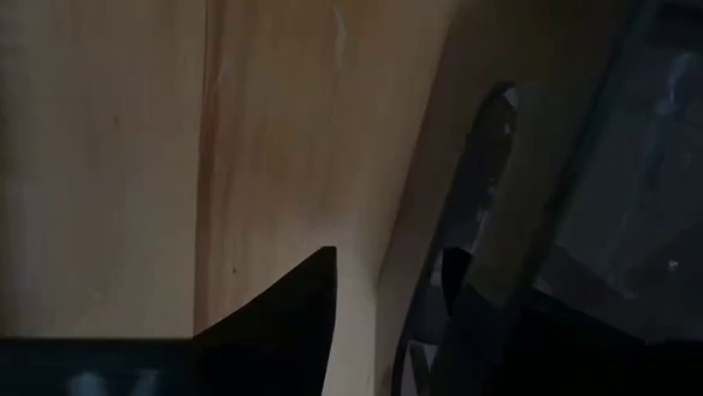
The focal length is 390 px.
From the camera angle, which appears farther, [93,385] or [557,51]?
[557,51]

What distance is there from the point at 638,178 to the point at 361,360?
0.376ft

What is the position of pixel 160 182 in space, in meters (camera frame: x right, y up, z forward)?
(-0.058, 0.005, 0.120)

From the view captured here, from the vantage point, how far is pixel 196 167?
119 mm

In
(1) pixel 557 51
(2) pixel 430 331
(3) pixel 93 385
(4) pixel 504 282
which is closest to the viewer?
(3) pixel 93 385

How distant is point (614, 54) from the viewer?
4.33 inches

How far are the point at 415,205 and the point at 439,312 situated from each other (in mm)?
41

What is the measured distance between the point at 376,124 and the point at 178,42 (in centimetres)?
5.9

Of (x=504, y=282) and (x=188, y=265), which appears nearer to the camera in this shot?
(x=504, y=282)

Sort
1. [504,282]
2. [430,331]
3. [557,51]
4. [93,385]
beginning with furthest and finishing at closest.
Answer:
[430,331] > [557,51] > [504,282] > [93,385]

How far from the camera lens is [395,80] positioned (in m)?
0.112

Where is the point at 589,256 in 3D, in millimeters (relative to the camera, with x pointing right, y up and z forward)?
(83, -21, 133)

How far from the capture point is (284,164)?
0.119 metres

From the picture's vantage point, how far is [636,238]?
133 mm

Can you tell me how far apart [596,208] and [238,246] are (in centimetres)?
12.0

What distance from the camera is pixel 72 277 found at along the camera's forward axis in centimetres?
12.9

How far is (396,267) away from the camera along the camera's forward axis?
0.435 ft

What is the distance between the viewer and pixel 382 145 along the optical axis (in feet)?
0.389

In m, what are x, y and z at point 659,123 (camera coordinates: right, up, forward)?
(0.097, 0.024, 0.120)

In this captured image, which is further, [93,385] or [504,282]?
[504,282]

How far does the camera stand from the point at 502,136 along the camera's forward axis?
0.118 meters

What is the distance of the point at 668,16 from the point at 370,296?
0.404ft

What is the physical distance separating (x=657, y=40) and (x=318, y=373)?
130 mm
